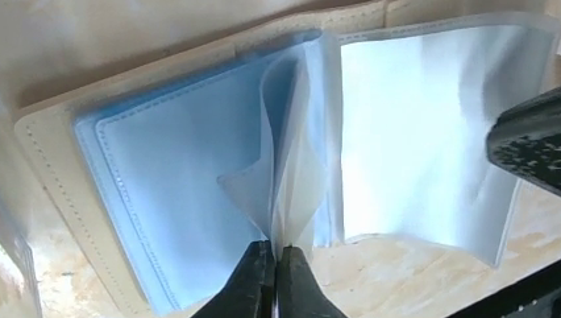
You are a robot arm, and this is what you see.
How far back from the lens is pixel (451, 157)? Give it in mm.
I'd say 203 millimeters.
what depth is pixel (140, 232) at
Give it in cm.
Close to 18.1 centimeters.
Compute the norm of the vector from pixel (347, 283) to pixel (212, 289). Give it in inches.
2.9 inches
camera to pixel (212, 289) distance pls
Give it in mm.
About 210 millimeters.
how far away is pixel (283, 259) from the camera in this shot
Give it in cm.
13.0 centimeters from the camera.
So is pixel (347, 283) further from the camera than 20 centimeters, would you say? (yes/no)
yes
